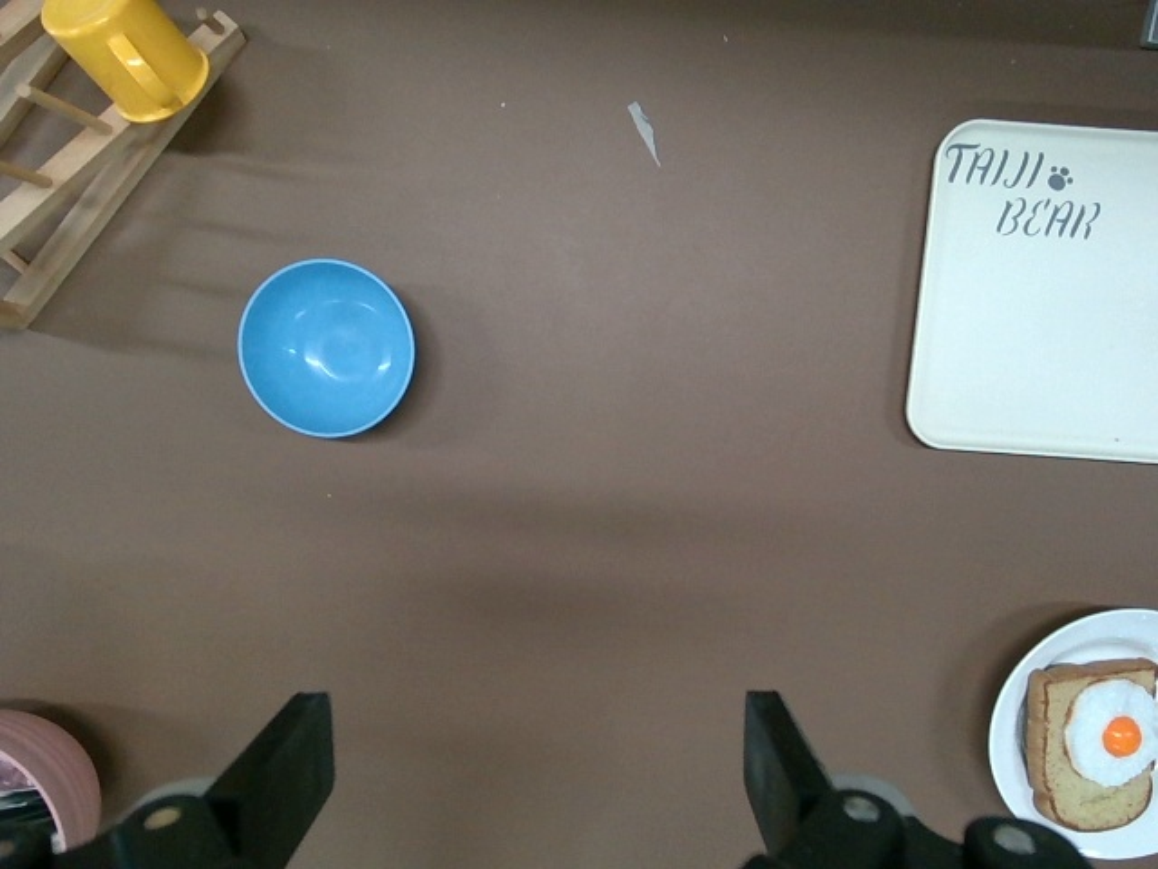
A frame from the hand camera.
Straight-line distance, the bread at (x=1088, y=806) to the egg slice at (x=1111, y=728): 0.070 m.
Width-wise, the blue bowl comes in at 0.130 m.
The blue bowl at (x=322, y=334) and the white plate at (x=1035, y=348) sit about 0.584 m from each other.
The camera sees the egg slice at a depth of 0.570 m.
